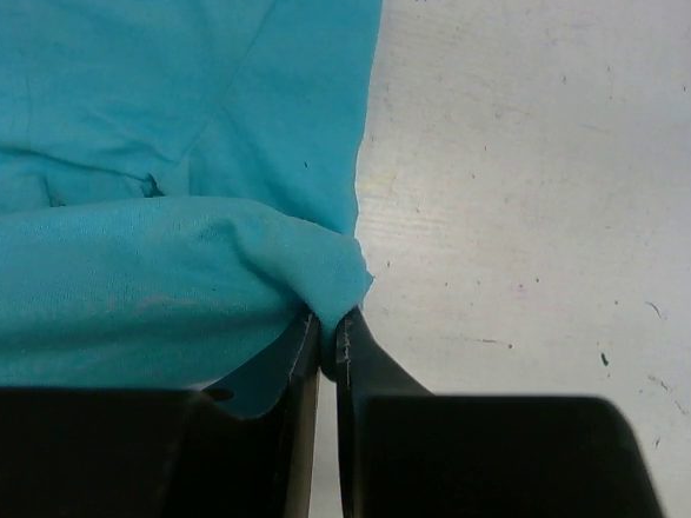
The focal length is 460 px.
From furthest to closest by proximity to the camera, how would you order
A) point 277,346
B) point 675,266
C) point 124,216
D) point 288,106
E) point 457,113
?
point 675,266 > point 457,113 > point 288,106 > point 124,216 > point 277,346

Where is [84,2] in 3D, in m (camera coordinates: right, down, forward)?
(-0.123, -0.121, 0.217)

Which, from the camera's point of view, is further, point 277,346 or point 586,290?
point 586,290

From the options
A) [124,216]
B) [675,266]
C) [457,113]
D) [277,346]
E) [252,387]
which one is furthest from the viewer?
[675,266]

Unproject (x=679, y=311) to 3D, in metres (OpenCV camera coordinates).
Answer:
(0.206, 0.032, 0.278)

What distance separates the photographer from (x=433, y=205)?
25.5 cm

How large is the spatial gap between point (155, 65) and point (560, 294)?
0.819 feet

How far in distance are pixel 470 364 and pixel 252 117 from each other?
17.6 centimetres

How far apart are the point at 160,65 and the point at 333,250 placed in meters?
0.152

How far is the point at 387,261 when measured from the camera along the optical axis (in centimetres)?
25.1

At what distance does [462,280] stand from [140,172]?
174 mm

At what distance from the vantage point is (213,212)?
141 millimetres

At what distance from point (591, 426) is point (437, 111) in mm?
244

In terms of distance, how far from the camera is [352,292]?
0.429ft

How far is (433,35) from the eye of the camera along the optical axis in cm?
25.5

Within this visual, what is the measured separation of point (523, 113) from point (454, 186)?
6.0cm

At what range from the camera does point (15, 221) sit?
0.146 metres

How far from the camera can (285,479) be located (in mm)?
85

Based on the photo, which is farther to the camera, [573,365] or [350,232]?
[573,365]

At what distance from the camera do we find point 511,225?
0.262 metres

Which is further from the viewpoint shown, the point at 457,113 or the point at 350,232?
the point at 457,113

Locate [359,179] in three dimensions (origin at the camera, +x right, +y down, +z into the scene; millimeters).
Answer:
(8, -43, 248)

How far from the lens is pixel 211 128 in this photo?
0.225m
